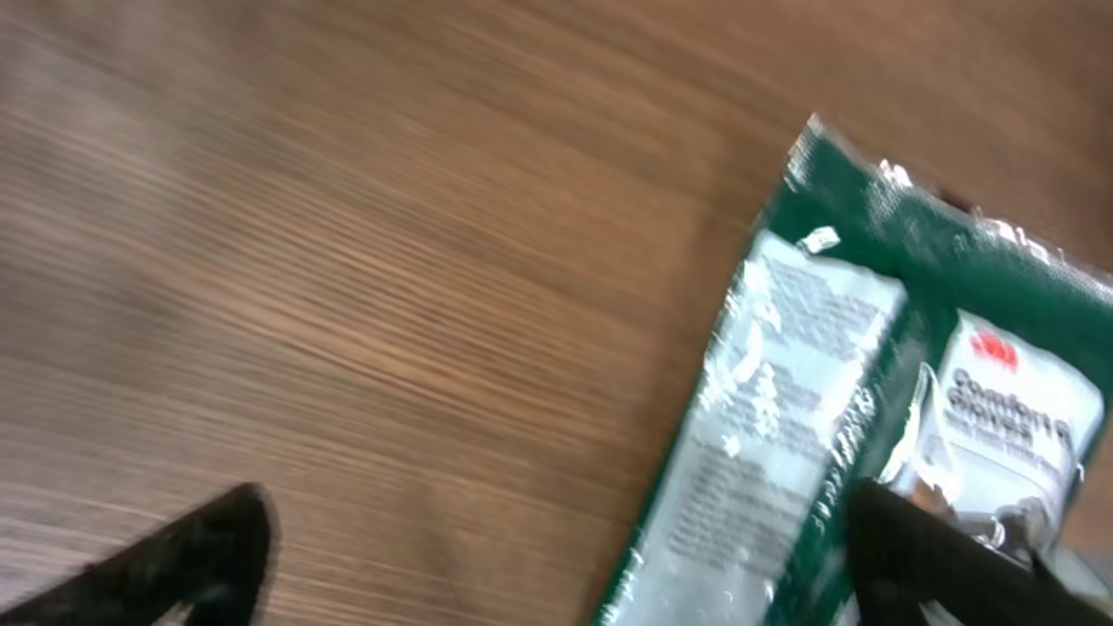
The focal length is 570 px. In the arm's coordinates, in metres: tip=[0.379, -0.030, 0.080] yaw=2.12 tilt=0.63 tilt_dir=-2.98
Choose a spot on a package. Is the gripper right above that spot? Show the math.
Package: at (910, 357)
Spot straight below the gripper: (479, 449)
Gap right in the picture: about 0.149 m
Gap up in the picture: about 0.032 m
Picture right, in the arm's axes = (cos(yaw), sin(yaw)) = (cos(2.12), sin(2.12)) = (-0.522, 0.853)
Picture up, in the arm's axes = (-sin(yaw), cos(yaw)) = (-0.853, -0.522)
Move = gap right * picture right + gap up * picture up = 0.149 * (-0.522, 0.853) + 0.032 * (-0.853, -0.522) = (-0.105, 0.110) m
Target = tip + move = (0.379, -0.030) + (-0.105, 0.110) = (0.274, 0.080) m
Length of the move = sqrt((-0.105)^2 + 0.110^2) = 0.152 m
Lined up (within 0.02 m)? 0.152 >= 0.02, so no
